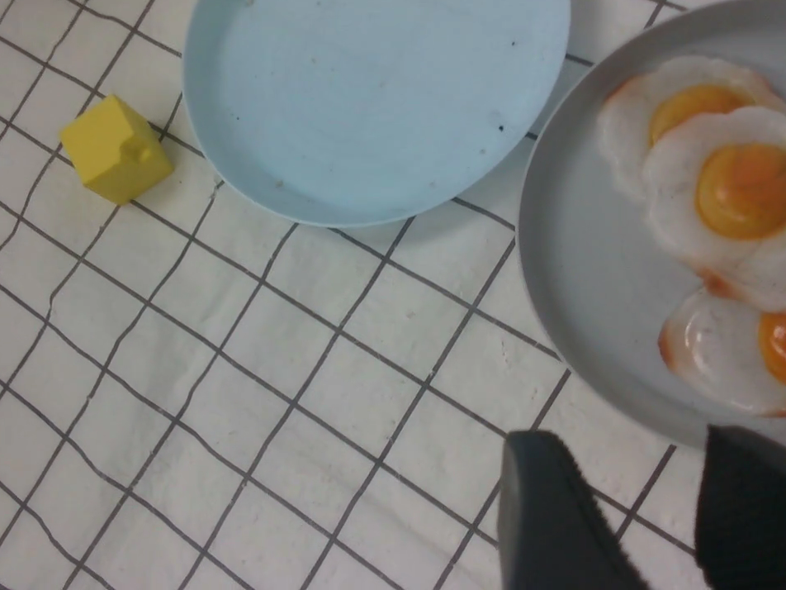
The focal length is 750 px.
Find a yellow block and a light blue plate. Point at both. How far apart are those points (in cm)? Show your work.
Yellow block: at (121, 163), depth ≈ 37.0 cm
Light blue plate: at (367, 97), depth ≈ 37.0 cm
Gap in the image plane ≈ 12.6 cm
Depth gap = 37.0 − 37.0 = 0.0 cm
Total distance = √(gap in the image plane² + depth gap²) = √(12.6² + 0.0²) = 12.6 cm
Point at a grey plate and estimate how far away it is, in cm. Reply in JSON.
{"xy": [609, 285], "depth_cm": 31.6}
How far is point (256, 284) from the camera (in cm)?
36.9
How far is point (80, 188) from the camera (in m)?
0.414
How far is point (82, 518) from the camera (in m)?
0.372
